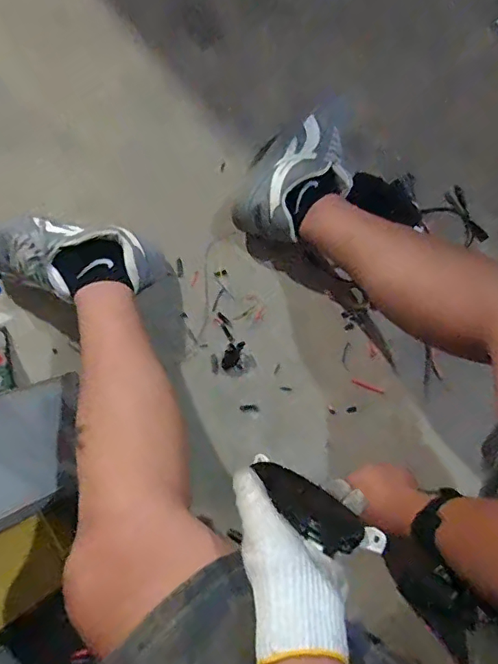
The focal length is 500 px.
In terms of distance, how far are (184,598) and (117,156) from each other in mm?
706

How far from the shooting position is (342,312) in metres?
0.780

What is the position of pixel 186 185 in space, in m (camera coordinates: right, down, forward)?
(-0.102, -0.242, 0.829)

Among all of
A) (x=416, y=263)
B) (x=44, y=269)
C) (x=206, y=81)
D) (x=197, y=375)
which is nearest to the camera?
(x=416, y=263)

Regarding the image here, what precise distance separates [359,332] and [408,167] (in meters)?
0.307

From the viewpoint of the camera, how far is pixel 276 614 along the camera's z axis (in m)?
0.362

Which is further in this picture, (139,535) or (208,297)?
(208,297)

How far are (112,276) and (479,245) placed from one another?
0.593 metres

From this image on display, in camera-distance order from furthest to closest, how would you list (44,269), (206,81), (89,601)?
(206,81)
(44,269)
(89,601)

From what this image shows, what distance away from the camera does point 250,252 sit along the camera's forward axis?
803 millimetres

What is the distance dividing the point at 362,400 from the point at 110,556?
0.434m

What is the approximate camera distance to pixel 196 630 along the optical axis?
39.4cm

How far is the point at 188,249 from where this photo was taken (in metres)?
0.799

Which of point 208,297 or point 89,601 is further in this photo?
point 208,297

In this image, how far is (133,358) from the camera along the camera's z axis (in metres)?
0.602

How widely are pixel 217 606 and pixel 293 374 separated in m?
0.394

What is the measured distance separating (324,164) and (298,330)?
0.812ft

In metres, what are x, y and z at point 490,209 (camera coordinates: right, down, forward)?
(0.377, -0.191, 0.783)

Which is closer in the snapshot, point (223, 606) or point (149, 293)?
point (223, 606)

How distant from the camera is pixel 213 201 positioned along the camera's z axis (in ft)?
2.669

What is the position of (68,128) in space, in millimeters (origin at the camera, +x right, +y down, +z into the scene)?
(-318, -358, 885)

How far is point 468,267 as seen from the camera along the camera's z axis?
1.809 ft

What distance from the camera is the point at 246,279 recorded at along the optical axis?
790 millimetres
